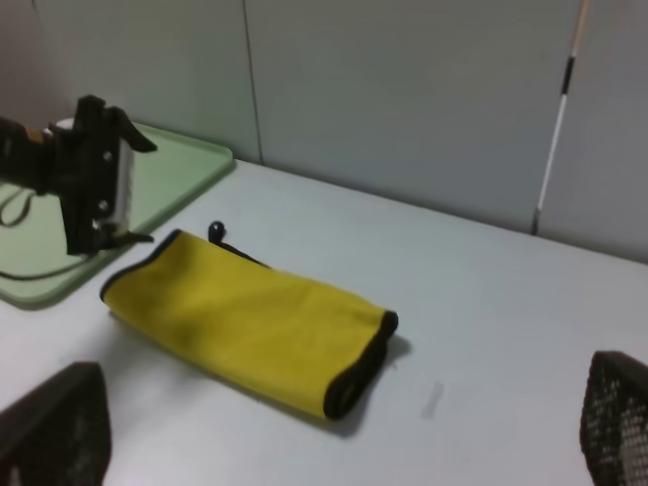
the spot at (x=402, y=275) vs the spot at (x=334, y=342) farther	The spot at (x=402, y=275).
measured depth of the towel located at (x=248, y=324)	59.9 centimetres.
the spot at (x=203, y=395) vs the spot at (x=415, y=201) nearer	The spot at (x=203, y=395).
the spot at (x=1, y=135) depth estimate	47.4 centimetres.
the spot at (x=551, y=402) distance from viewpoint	52.7 centimetres.
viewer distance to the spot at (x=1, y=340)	60.9 centimetres.
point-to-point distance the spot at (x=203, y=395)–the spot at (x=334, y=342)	12.7 centimetres.
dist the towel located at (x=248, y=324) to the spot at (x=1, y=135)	26.7 centimetres.
